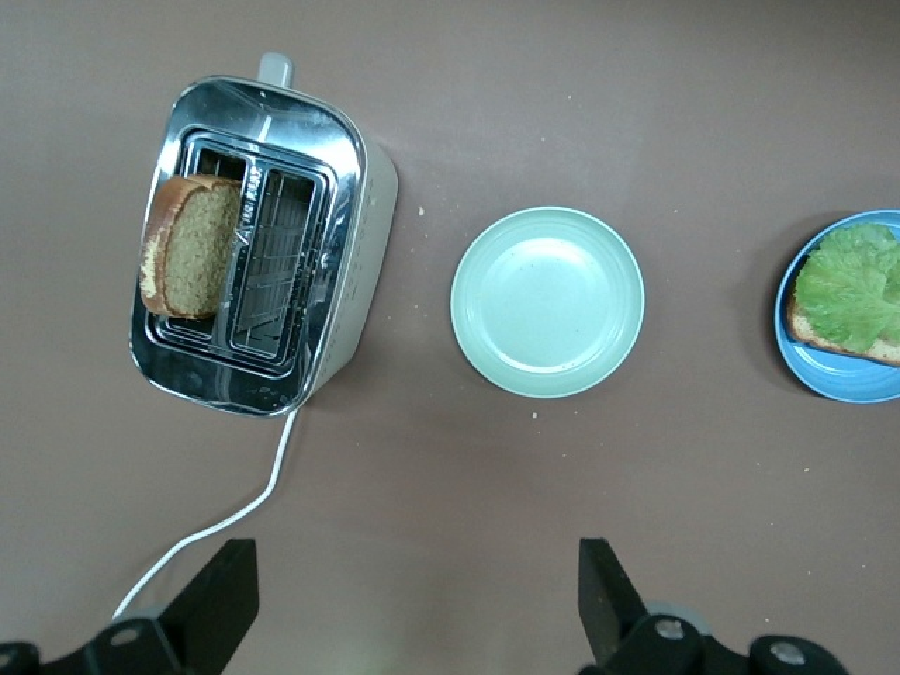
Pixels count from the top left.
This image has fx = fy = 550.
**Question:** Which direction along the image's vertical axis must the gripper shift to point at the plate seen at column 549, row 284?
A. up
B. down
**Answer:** A

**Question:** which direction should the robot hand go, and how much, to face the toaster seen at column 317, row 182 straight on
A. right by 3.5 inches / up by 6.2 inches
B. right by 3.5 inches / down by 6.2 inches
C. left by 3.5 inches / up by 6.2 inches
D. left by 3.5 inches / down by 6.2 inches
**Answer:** C

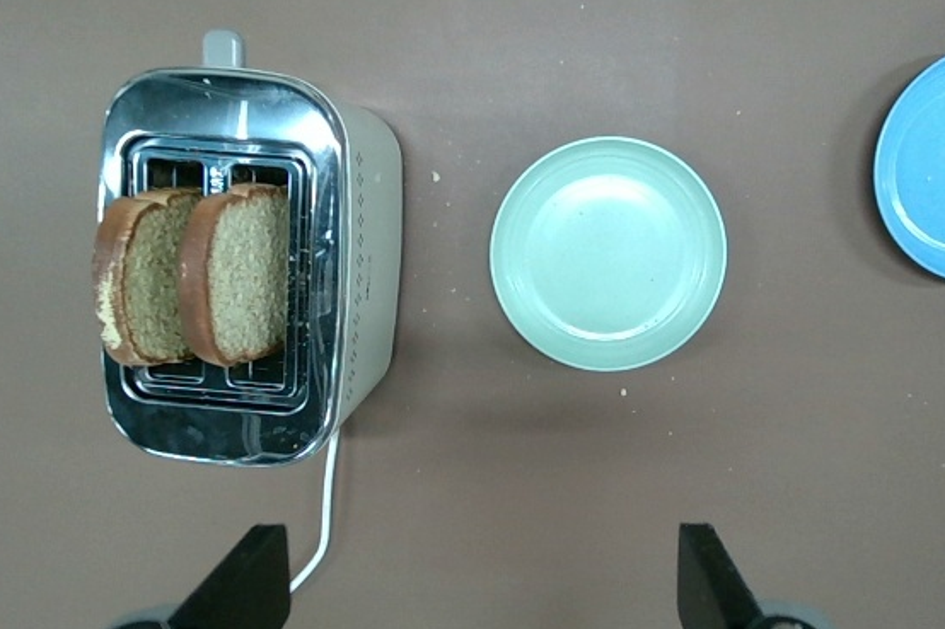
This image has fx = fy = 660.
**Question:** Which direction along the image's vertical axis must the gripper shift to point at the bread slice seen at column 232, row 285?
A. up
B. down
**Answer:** A

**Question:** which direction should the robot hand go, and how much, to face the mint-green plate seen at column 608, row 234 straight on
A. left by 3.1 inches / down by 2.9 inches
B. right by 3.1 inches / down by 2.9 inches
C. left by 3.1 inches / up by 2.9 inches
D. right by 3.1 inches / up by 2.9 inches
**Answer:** D

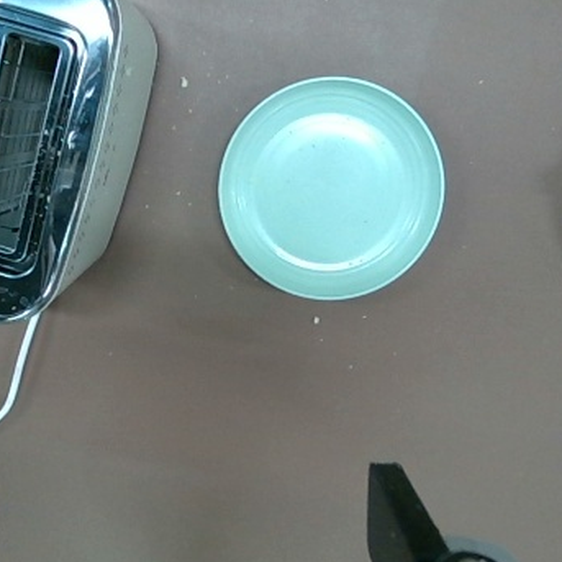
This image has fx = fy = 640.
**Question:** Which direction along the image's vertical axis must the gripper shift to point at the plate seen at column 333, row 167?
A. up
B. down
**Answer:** A

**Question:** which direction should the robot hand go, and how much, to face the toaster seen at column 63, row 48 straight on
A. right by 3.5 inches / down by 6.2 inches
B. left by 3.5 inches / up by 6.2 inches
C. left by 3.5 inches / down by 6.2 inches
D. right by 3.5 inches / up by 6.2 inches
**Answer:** B

